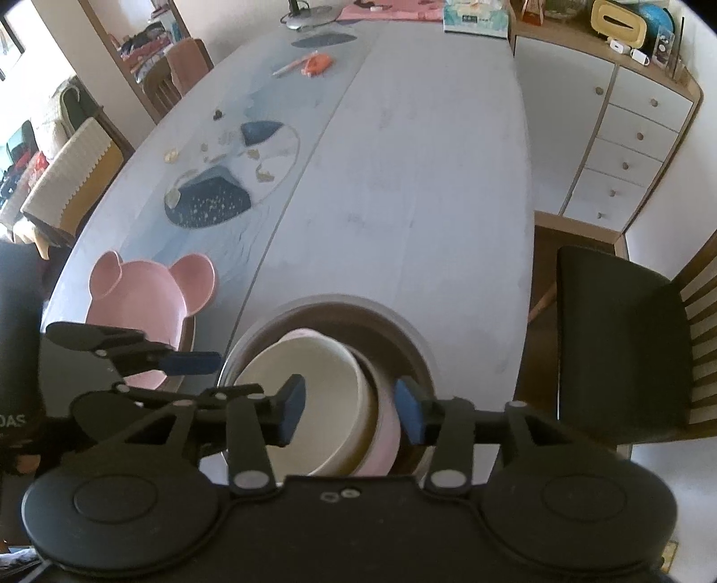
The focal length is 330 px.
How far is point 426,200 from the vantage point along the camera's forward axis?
385 mm

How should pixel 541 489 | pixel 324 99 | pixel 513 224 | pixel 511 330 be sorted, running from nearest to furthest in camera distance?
pixel 541 489 → pixel 511 330 → pixel 513 224 → pixel 324 99

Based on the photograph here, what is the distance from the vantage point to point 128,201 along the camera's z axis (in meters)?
0.52

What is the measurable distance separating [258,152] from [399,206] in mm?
264

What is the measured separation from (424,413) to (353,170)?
15.67 inches

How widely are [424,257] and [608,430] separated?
1.772ft

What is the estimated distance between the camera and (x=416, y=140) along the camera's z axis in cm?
43.5

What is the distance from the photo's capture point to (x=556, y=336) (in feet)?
3.29

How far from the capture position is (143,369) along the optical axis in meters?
0.19

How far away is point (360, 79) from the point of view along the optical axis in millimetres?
539

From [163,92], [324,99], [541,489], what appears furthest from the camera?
[163,92]

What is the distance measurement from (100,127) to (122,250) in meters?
1.85

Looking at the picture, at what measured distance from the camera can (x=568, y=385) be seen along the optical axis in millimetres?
536

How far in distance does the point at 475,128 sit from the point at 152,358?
0.50m

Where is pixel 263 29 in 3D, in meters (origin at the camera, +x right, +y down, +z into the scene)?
(-0.365, -1.125, 0.983)

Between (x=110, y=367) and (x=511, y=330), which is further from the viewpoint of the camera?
(x=511, y=330)

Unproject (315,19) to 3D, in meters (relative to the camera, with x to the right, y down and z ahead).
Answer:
(-0.114, -0.875, 0.738)

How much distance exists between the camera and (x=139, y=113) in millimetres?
1785

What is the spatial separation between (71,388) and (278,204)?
0.36m

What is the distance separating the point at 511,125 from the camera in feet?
1.38

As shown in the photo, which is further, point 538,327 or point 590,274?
point 538,327

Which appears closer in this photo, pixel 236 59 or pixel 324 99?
pixel 324 99

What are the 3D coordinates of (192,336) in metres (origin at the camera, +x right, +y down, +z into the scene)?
(-0.167, 0.032, 0.318)
